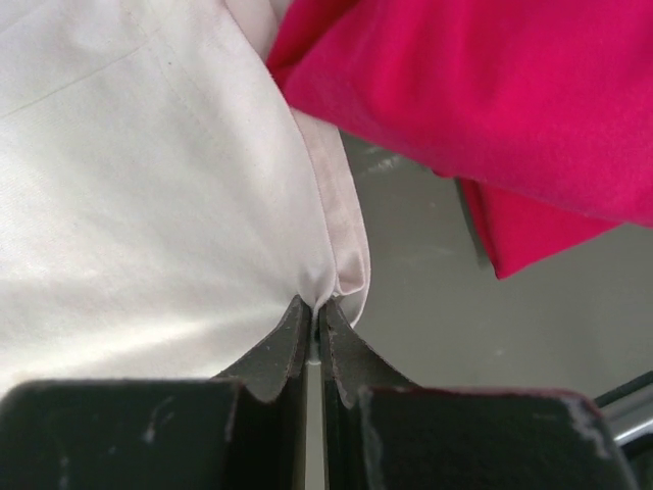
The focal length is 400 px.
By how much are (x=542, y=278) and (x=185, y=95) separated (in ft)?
0.552

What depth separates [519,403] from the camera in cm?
3.3

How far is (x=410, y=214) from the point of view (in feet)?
0.527

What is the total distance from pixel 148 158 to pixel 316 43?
0.071m

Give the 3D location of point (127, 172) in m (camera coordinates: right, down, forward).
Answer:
(-0.069, -0.026, 0.137)

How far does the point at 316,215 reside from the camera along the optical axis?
14.0cm

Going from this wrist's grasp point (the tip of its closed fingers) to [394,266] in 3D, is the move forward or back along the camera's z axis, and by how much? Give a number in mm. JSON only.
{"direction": "forward", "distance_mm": 19}

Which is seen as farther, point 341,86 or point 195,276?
point 195,276

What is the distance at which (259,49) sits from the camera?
0.126 meters

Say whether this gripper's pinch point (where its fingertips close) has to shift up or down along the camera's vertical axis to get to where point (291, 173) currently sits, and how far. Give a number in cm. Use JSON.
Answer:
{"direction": "up", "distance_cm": 4.6}

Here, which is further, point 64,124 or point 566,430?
point 64,124

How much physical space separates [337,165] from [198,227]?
55mm

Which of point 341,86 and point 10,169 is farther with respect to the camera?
point 10,169

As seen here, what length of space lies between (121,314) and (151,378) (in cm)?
3.6

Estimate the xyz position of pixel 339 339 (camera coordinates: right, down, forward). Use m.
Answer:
(0.003, 0.022, 0.098)

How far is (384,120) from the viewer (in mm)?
96

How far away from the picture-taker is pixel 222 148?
134 mm

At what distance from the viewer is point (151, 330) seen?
0.158 meters

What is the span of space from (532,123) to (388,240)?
7.8 centimetres

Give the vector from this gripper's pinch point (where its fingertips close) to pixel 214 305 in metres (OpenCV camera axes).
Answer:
(-0.040, 0.002, 0.007)

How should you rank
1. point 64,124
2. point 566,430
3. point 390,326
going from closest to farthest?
point 566,430 → point 64,124 → point 390,326

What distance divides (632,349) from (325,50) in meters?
0.225

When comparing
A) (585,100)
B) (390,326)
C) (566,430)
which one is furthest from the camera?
(390,326)

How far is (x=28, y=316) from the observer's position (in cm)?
15.0

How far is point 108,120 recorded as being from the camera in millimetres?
131

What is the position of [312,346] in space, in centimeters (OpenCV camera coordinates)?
(-0.3, 2.5, 10.1)

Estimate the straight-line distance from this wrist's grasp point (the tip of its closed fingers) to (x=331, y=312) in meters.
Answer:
0.029
